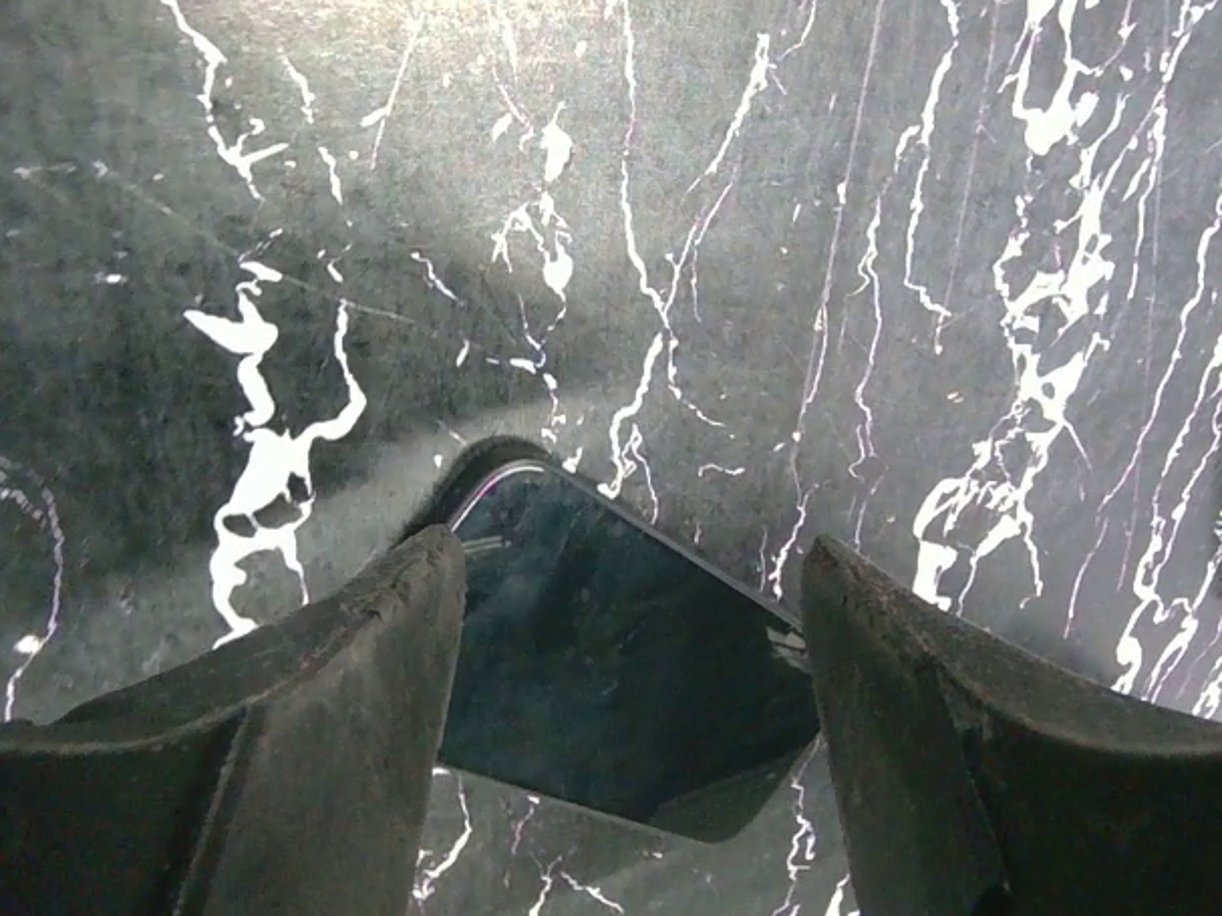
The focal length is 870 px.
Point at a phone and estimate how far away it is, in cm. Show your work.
Location: (631, 693)
Edges: (513, 783), (672, 543)
Span in the image = √((672 - 513)² + (783 - 543)²) = 288 px
Real span ≈ 7.3 cm
Distance = focal length · real span / span in the image = 870 · 7.3 / 288 = 22.1 cm
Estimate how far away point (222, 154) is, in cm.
13.0
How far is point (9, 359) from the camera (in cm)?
12.7
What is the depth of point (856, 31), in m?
0.175
